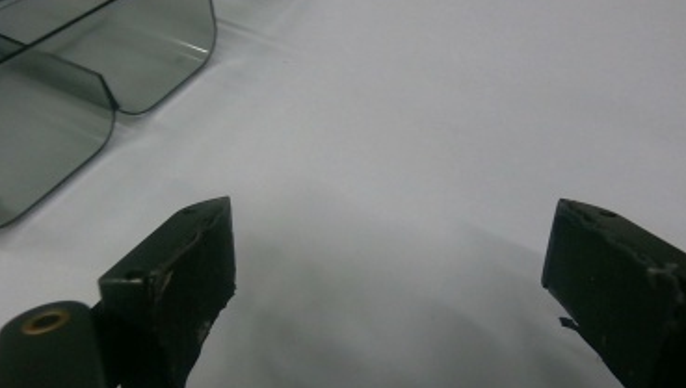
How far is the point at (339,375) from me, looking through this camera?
Approx. 107 mm
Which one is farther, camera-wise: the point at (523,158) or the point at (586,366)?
The point at (523,158)
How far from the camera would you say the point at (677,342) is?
Approx. 61 mm
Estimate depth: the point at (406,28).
Approx. 214 mm
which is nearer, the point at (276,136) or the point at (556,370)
The point at (556,370)
